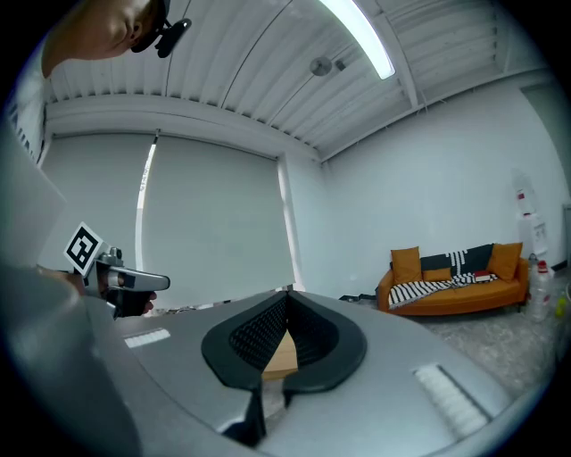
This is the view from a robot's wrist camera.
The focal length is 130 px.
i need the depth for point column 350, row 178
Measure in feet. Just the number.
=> 7.5
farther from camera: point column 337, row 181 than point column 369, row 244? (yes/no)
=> yes
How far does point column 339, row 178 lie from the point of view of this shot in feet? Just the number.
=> 8.0
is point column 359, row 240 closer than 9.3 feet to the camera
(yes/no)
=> yes
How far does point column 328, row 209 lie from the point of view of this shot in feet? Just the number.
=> 8.0
